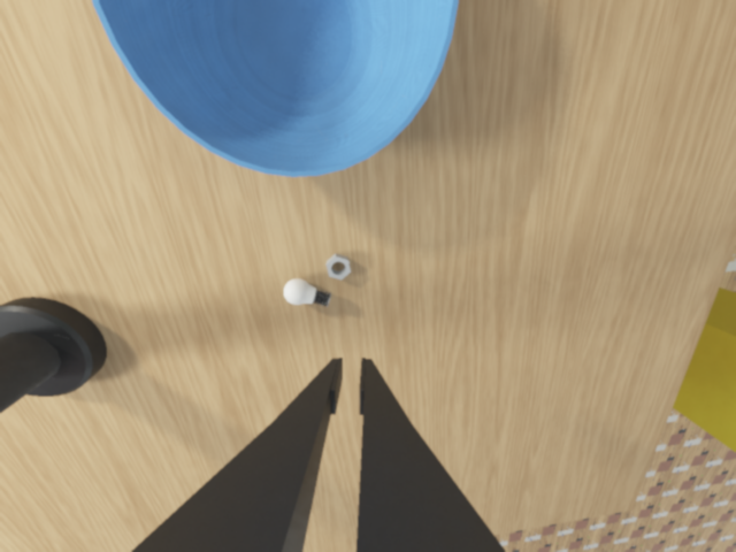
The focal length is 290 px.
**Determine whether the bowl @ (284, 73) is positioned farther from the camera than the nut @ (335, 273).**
nope

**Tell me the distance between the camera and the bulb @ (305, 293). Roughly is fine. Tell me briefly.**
I'd say 243 mm.

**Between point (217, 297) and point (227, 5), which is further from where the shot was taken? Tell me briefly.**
Point (217, 297), I'd say.

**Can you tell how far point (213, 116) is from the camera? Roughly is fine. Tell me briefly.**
It's roughly 181 mm from the lens.

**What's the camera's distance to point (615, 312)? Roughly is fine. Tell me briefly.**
The depth is 309 mm.

